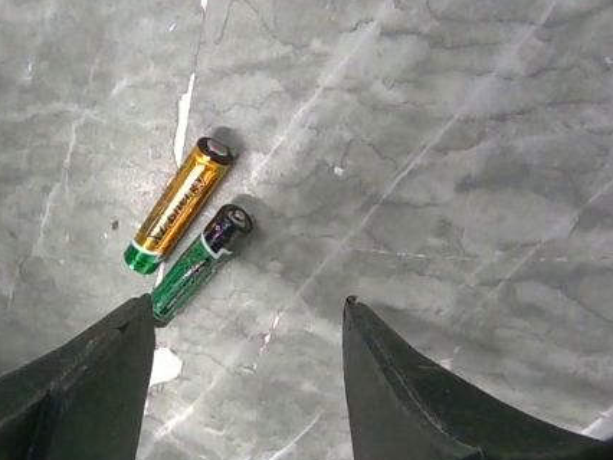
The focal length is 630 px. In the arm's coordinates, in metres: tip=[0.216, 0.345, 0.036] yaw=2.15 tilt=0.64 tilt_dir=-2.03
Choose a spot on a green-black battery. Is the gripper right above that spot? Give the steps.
Green-black battery: pixel (229, 224)
Going straight down, the gripper lands at: (280, 277)
Offset right in the image ~ -0.011 m
Offset up in the image ~ 0.016 m
Image right, in the arm's axes = (cos(yaw), sin(yaw)) = (cos(2.15), sin(2.15)) = (-0.547, 0.837)
Image up, in the arm's axes = (-sin(yaw), cos(yaw)) = (-0.837, -0.547)
Move = offset right * image right + offset up * image up = -0.011 * (-0.547, 0.837) + 0.016 * (-0.837, -0.547) = (-0.007, -0.018) m
Target = tip + move = (0.216, 0.345) + (-0.007, -0.018) = (0.209, 0.327) m
Distance to move = sqrt((-0.007)**2 + (-0.018)**2) = 0.019 m
Lined up (within 0.02 m)? 0.019 < 0.02, so yes
